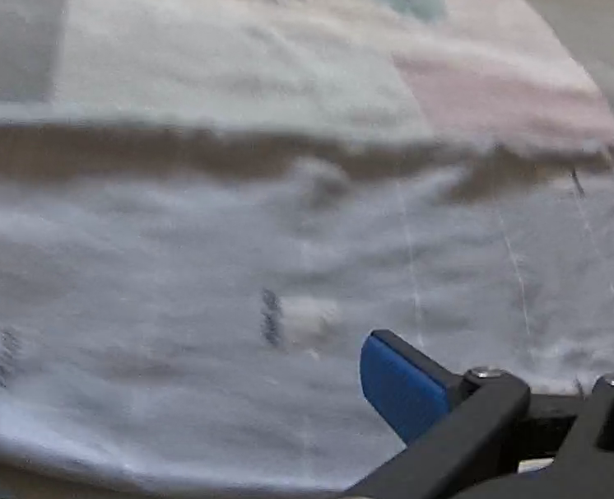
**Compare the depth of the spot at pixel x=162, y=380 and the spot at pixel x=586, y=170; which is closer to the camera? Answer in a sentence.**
From the camera's viewpoint, the closer of the spot at pixel x=162, y=380 and the spot at pixel x=586, y=170 is the spot at pixel x=162, y=380.

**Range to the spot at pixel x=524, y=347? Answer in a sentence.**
Measured from the camera, the spot at pixel x=524, y=347 is 21.6 cm away.

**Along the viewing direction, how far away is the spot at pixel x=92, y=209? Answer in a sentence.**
The distance from the camera to the spot at pixel x=92, y=209 is 19.3 cm.

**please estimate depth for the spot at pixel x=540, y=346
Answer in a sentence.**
By my estimate, the spot at pixel x=540, y=346 is 21.9 cm from the camera.

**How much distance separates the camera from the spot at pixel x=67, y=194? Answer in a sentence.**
By my estimate, the spot at pixel x=67, y=194 is 19.3 cm from the camera.

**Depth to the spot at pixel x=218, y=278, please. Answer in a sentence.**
Seen from the camera, the spot at pixel x=218, y=278 lies at a depth of 19.2 cm.

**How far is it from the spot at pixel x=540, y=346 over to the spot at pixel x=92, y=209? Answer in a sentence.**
The direct distance between the spot at pixel x=540, y=346 and the spot at pixel x=92, y=209 works out to 16.9 cm.

